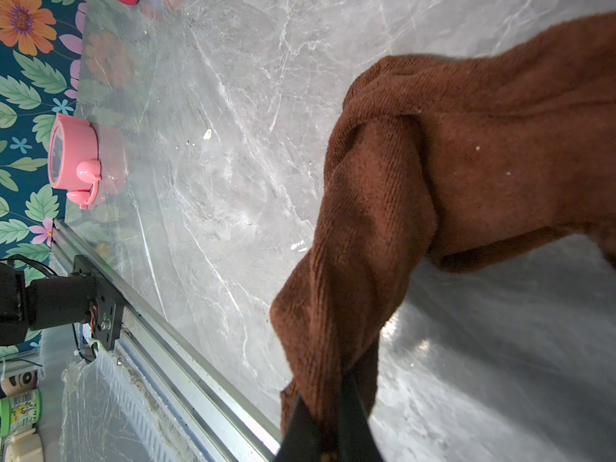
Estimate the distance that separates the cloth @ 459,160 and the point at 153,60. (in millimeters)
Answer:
385 millimeters
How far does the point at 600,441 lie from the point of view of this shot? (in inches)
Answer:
3.7 inches
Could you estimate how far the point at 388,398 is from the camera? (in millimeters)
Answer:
143 millimeters
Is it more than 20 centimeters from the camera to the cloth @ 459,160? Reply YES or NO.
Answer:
NO
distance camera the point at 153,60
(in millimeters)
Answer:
330 millimeters
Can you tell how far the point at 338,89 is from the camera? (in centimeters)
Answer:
16.4 centimeters
